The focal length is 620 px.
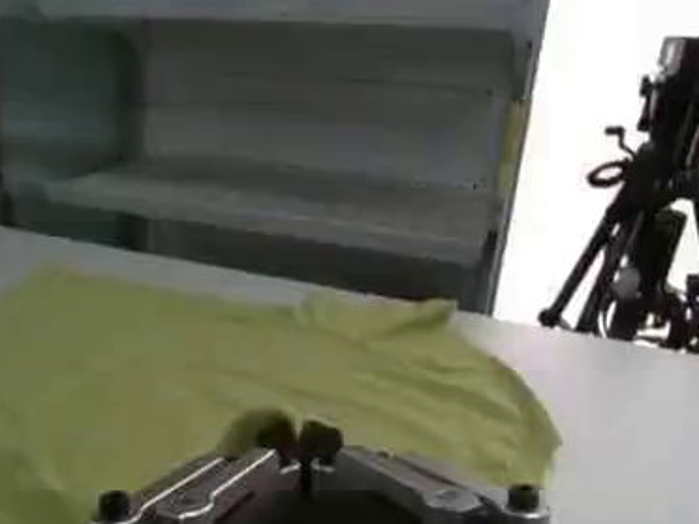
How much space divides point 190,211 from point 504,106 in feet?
2.208

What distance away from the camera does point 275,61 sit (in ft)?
4.718

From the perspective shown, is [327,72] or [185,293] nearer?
[185,293]

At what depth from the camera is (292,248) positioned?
151.0 cm

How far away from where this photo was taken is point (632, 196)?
109.9cm

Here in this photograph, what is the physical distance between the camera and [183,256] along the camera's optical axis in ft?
5.261

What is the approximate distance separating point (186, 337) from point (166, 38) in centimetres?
117.2

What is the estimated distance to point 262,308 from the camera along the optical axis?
61.0 cm

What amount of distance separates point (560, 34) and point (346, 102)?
0.449 metres

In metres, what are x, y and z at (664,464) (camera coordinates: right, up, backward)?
(0.209, -0.136, -0.428)

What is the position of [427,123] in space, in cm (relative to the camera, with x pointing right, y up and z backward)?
(16.3, 29.6, -138.5)

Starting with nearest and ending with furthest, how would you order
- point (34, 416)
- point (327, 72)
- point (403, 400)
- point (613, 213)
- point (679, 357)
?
point (34, 416), point (403, 400), point (679, 357), point (613, 213), point (327, 72)

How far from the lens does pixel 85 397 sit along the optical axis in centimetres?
43.6

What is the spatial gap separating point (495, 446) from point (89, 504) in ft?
0.868

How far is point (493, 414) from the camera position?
1.533 feet

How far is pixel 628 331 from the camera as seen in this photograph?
3.519 feet

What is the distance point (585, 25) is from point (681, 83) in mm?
377

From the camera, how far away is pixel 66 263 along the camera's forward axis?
2.257 feet

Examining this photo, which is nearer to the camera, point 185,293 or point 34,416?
point 34,416

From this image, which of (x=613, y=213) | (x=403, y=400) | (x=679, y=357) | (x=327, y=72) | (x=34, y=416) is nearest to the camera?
(x=34, y=416)

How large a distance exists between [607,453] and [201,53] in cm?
133.1

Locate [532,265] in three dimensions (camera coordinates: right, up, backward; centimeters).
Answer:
(40.7, -1.1, -145.0)

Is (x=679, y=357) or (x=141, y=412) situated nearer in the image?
(x=141, y=412)
